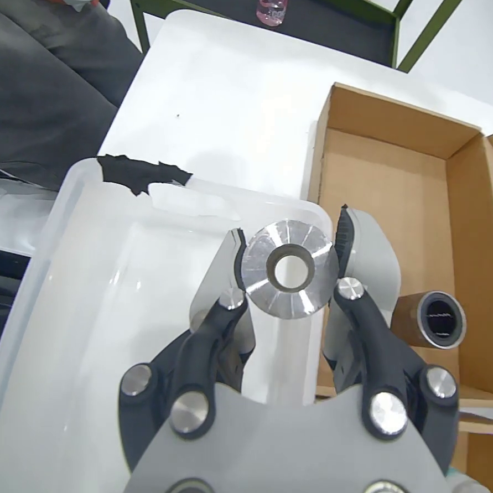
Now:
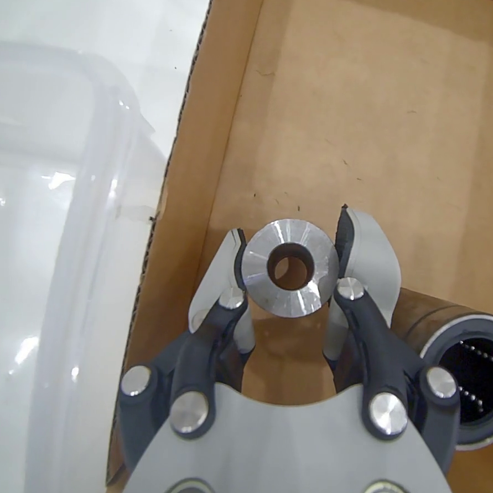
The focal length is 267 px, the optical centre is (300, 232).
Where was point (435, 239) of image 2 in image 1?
[411, 272]
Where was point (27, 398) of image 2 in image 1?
hidden
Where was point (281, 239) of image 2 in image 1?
moved
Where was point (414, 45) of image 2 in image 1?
[387, 177]
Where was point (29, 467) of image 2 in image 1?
hidden
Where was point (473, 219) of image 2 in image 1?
[428, 261]
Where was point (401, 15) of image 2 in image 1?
[379, 163]
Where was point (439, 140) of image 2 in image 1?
[405, 223]
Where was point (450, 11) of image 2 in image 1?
[401, 160]
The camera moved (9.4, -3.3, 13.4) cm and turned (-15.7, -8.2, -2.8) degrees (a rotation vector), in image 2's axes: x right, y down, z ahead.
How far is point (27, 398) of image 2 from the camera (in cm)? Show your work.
In image 1: hidden, so can't triangulate
Depth by eye ≈ 14.8 cm
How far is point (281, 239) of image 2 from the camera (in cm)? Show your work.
In image 1: it moved, so can't triangulate
Depth by eye ≈ 11.2 cm
